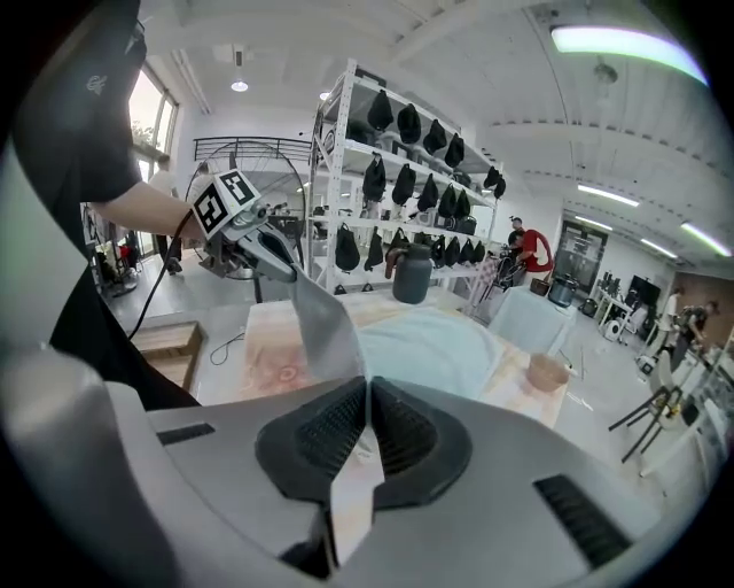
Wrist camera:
1. From where the camera stands, is the surface at [516, 201] or the surface at [501, 273] closer?
surface at [501, 273]
2. From where the camera stands, is the surface at [219, 330] or the surface at [243, 260] closer?
surface at [243, 260]
3. From where the camera stands, is the surface at [494, 255] or the surface at [444, 258] closer?
surface at [444, 258]
4. Now find how far the surface at [219, 330] is from the surface at [516, 201]. In metres, please.
6.60
5. From this vantage point, how far off is the surface at [440, 175] in metres?
1.09
